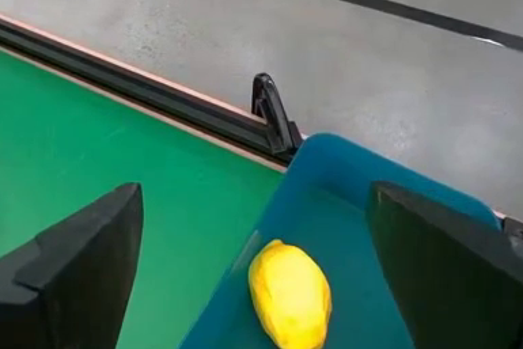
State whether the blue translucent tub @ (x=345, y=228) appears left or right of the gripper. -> right
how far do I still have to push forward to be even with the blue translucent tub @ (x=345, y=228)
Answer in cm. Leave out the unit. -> 19
